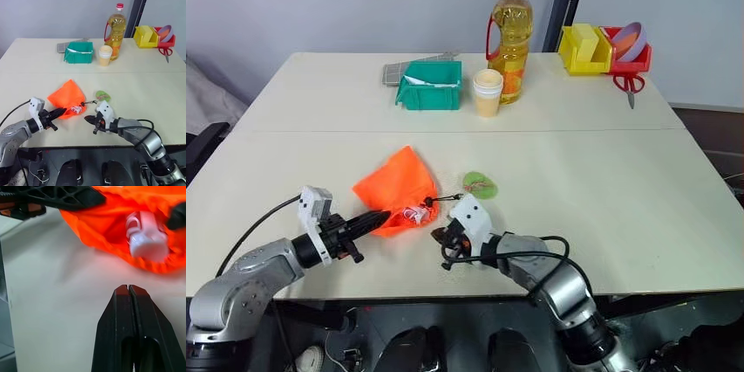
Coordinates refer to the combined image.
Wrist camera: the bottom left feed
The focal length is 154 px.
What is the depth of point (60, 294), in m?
0.15
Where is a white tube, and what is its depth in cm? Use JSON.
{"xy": [146, 238], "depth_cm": 11.3}
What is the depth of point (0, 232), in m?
0.26
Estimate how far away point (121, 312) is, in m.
0.07
